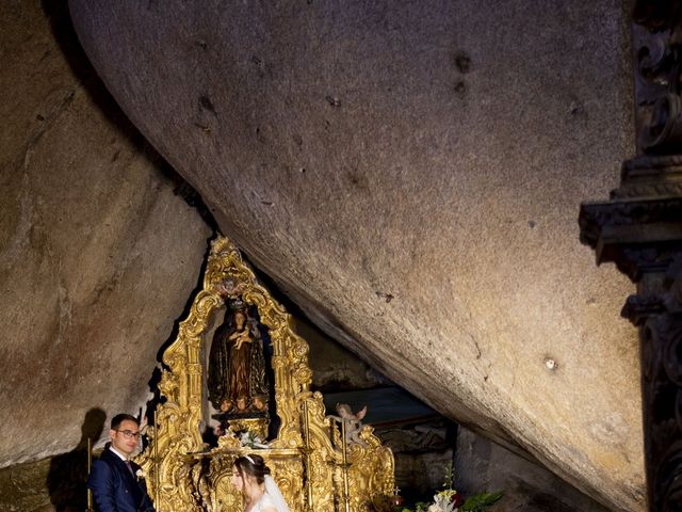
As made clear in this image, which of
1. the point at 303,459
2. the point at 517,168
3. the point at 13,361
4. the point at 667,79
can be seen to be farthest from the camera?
the point at 303,459

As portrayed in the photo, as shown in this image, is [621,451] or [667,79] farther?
[621,451]

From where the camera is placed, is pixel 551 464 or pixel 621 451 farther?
pixel 551 464

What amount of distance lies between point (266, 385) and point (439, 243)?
2.68 meters

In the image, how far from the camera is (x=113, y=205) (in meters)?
5.01

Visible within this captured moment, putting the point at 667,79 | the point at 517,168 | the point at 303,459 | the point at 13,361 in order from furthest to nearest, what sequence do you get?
the point at 303,459 → the point at 13,361 → the point at 517,168 → the point at 667,79

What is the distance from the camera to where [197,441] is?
5504 millimetres

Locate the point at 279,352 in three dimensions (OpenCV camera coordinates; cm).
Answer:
(-37, 59, 559)

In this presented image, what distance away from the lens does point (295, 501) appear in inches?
214

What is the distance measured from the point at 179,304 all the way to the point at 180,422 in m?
0.82

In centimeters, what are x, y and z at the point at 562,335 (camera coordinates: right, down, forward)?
(76, 27, 312)

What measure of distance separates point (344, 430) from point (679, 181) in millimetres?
3812

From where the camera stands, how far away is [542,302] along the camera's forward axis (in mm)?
3131

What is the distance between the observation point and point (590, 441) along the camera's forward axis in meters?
3.23

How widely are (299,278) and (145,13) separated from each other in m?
1.48

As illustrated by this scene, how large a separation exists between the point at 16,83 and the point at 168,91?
0.73 m

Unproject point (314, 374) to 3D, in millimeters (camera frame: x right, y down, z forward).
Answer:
(-194, 882, 6785)

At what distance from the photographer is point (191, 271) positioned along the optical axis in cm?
592

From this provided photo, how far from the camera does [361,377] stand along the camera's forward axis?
6758 millimetres

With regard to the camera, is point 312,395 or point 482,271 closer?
point 482,271

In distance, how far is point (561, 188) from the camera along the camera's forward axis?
9.62 feet

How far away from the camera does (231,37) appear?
3455 millimetres

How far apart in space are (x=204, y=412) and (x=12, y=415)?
1.34 meters
